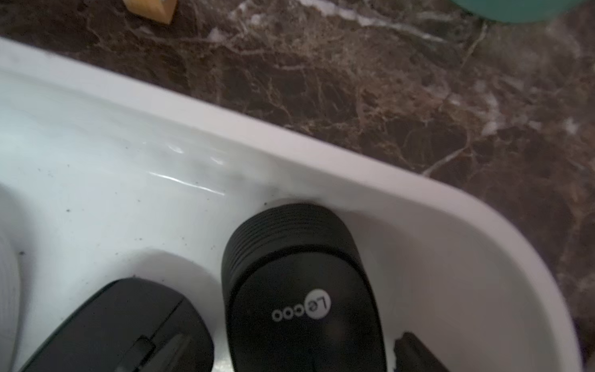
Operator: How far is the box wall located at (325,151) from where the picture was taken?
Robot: 6.1cm
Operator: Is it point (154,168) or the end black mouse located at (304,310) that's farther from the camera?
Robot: point (154,168)
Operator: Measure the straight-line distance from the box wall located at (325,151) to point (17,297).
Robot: 13.4cm
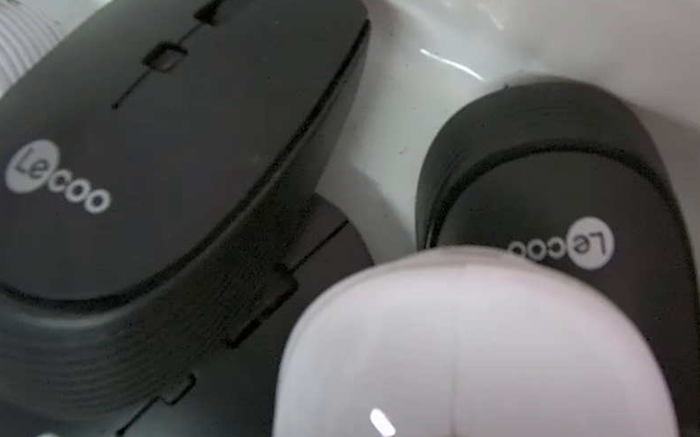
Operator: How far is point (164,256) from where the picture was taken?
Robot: 10.7cm
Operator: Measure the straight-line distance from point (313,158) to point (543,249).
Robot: 4.8cm
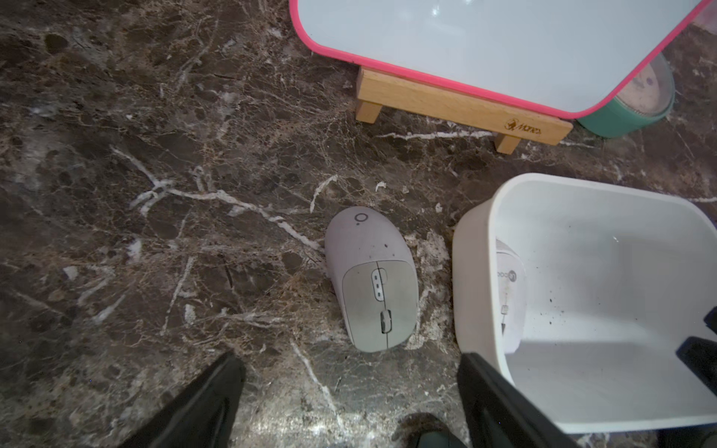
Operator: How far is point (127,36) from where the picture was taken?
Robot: 21.3cm
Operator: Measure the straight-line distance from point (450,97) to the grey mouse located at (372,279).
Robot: 14.3cm
